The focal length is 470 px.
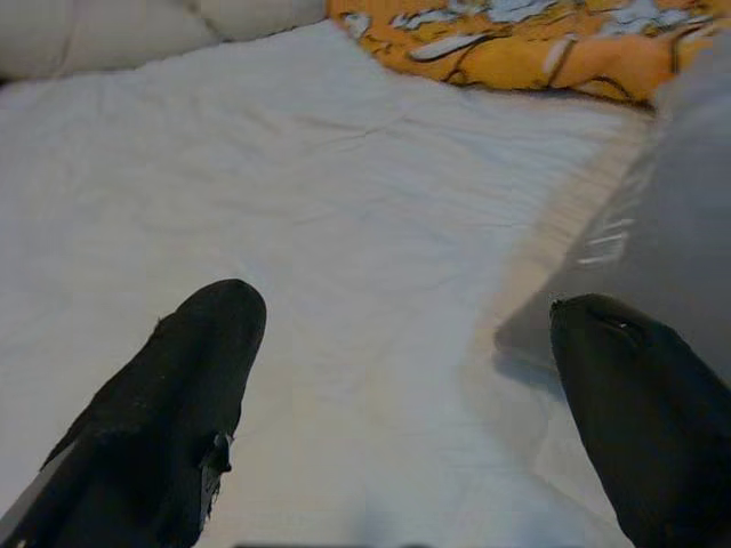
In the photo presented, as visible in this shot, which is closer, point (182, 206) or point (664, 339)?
point (664, 339)

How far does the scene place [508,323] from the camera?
0.28 m

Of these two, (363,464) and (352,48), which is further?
(352,48)

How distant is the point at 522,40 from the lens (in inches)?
23.60

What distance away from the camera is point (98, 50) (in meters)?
0.87

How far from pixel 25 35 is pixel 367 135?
29.23 inches

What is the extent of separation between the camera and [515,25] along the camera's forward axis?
2.537ft

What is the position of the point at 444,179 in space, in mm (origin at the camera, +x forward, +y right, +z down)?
(471, 77, -97)

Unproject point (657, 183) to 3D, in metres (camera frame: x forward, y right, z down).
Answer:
(0.260, 0.164, -0.052)

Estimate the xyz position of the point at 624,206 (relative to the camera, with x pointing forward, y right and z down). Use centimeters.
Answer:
(27.2, 15.2, -4.1)

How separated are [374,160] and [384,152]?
20 millimetres

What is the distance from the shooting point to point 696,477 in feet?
0.20

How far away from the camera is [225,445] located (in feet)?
0.26

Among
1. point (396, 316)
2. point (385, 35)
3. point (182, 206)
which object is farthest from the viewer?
point (385, 35)

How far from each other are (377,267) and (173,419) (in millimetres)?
319

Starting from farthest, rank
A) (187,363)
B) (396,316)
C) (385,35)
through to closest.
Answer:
(385,35), (396,316), (187,363)

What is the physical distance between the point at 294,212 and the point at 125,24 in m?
0.72

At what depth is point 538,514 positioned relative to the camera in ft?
0.75

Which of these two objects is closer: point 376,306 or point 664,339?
point 664,339

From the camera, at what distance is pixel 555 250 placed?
37.4cm

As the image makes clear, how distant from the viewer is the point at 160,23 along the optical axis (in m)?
0.89

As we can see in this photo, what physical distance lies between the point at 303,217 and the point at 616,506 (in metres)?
0.39

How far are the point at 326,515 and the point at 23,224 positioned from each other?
0.47 meters
